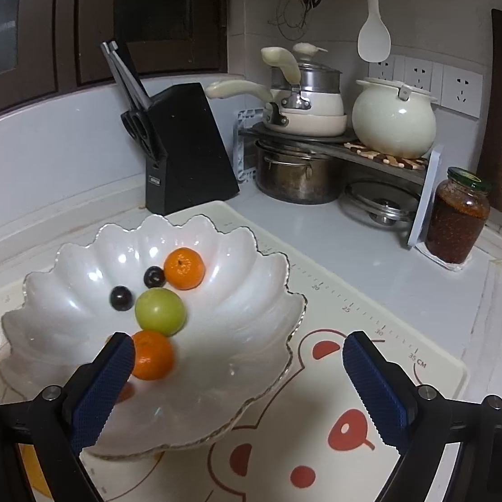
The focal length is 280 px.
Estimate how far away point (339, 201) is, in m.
0.552
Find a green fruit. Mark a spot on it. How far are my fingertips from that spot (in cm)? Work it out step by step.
Where the fingertips would meet: pixel (240, 332), depth ≈ 12.9 cm
Green fruit: pixel (160, 311), depth ≈ 24.7 cm
Ahead = object depth - fingertip depth = 24.7 - 12.9 = 11.8 cm
Right of the fingertips ≈ -7.4 cm
Down from the fingertips ≈ 1.5 cm
Straight-line distance = √(ahead² + right² + down²) = √(11.8² + (-7.4)² + 1.5²) = 14.0 cm
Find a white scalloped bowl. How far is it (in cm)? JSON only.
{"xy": [271, 270], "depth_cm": 27.5}
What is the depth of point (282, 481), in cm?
15.7
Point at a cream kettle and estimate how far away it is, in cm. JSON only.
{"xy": [391, 122], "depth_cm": 35.8}
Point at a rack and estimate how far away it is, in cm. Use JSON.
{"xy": [392, 166], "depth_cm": 36.4}
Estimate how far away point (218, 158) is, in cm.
48.2
